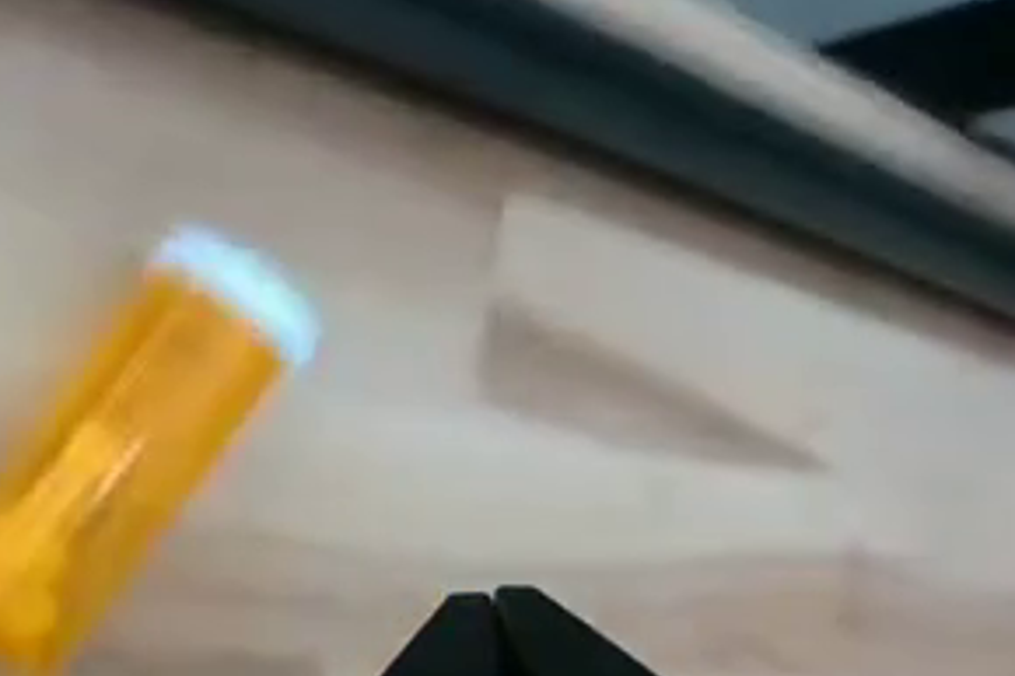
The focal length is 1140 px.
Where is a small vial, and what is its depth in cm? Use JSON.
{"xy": [211, 338], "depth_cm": 15.6}
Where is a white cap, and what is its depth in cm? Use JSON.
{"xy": [197, 253], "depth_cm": 16.0}
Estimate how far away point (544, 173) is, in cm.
21.1
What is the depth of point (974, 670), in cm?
30.1
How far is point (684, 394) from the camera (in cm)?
23.4
